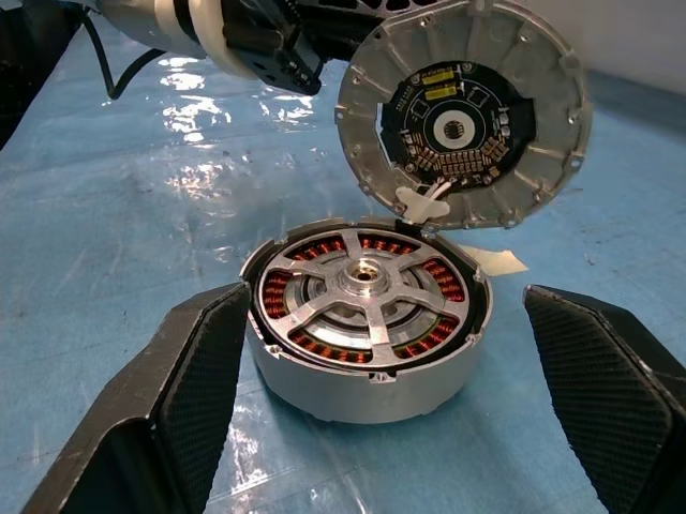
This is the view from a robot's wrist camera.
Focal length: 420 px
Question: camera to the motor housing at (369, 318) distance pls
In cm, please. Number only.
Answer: 14.7

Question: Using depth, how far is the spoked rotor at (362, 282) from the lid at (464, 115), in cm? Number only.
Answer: 7.4

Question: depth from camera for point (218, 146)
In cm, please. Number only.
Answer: 35.0

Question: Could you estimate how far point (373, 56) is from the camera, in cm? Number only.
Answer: 15.1

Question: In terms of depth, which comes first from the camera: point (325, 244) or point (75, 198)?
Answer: point (325, 244)

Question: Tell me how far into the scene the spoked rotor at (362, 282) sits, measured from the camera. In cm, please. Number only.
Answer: 15.8

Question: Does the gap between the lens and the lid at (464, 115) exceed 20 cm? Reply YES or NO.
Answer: NO

